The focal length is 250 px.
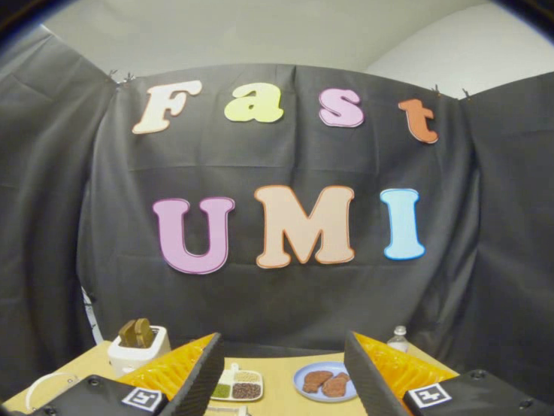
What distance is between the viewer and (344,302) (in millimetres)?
857

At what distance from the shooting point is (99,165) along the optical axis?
0.899 meters

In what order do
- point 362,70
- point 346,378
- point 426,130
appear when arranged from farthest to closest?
point 362,70
point 426,130
point 346,378

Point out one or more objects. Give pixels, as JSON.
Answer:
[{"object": "water bottle", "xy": [399, 337]}]

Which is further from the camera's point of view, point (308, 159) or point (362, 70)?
point (362, 70)

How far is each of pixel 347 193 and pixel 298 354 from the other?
0.770 meters

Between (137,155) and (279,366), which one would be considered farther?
(137,155)

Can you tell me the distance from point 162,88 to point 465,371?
2.124 m

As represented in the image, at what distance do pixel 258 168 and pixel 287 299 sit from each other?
1.944 feet

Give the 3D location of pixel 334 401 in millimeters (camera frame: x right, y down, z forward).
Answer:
(133, 516, 394)

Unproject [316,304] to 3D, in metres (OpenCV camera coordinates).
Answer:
(0.148, 0.417, 0.862)

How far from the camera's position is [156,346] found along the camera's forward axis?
46.4 centimetres

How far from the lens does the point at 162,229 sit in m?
0.905

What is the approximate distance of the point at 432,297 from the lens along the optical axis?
32.22 inches

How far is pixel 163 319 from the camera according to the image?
83.5cm

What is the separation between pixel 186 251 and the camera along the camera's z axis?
2.931 ft

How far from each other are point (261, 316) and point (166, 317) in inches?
15.74

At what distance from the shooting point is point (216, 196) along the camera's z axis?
0.933m
